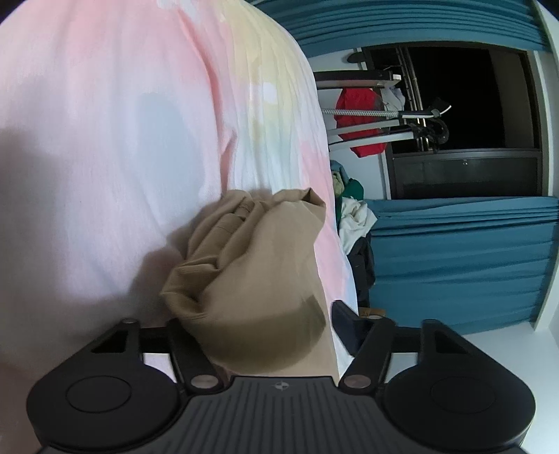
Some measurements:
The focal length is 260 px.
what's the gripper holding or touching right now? crumpled tan cloth
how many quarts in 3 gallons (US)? 12 quarts
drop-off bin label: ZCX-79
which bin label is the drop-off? ZCX-79
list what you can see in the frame tan cloth, pastel bedding, blue curtains, dark window, hanging clothes, black gripper
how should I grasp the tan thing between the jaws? pinch a fold, lift gently
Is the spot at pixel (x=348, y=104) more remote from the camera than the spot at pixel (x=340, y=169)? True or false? False
